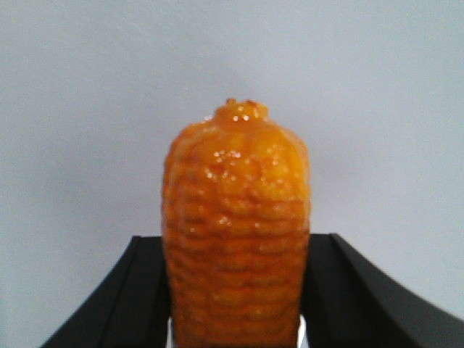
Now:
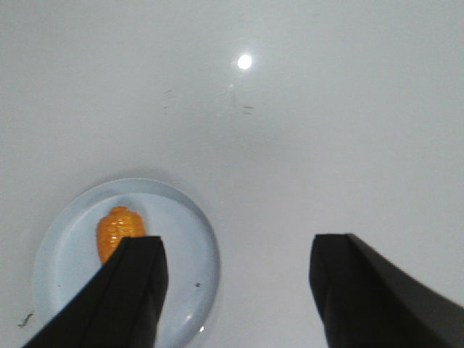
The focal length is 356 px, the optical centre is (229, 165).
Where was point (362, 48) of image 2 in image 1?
out of view
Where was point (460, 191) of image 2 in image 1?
out of view
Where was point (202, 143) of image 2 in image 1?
out of view
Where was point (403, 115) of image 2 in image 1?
out of view
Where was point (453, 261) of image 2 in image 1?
[415, 106]
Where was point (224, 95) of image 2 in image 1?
out of view
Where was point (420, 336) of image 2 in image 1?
on the gripper
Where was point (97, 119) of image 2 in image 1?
out of view
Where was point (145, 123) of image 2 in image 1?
out of view
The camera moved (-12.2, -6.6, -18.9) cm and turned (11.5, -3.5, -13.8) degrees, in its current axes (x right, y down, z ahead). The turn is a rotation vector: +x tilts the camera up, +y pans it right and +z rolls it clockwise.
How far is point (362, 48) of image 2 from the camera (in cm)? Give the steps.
Match in image 1: out of view, so can't triangulate
Depth ≈ 40.9 cm
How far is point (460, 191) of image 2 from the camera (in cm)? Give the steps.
Match in image 1: out of view, so can't triangulate
Depth ≈ 37.6 cm
